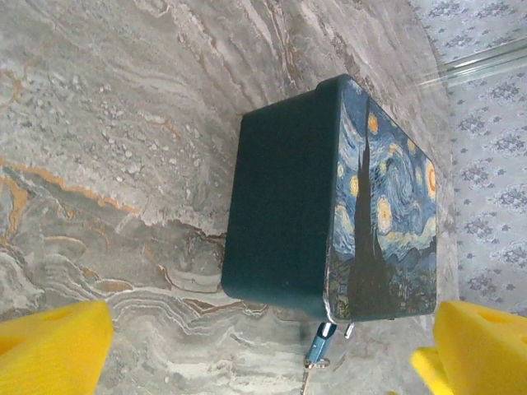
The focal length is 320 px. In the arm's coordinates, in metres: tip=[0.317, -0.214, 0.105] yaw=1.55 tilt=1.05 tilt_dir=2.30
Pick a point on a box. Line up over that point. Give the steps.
Box: at (288, 214)
Where the gripper would land: (118, 292)
Gap right in the image ≈ 0.058 m
Gap up in the image ≈ 0.037 m
Image right, in the arm's axes = (cos(yaw), sin(yaw)) = (cos(1.55), sin(1.55)) = (0.021, 1.000)
Image up, in the arm's axes = (-sin(yaw), cos(yaw)) = (-1.000, 0.021)
Move = gap right × image right + gap up × image up = 0.058 × (0.021, 1.000) + 0.037 × (-1.000, 0.021) = (-0.036, 0.059) m
Target = tip + move = (0.317, -0.214) + (-0.036, 0.059) = (0.281, -0.155) m
Length of the move = √((-0.036)² + 0.059²) = 0.069 m
Lined up already (within 0.02 m)? 0.069 ≥ 0.02, so no
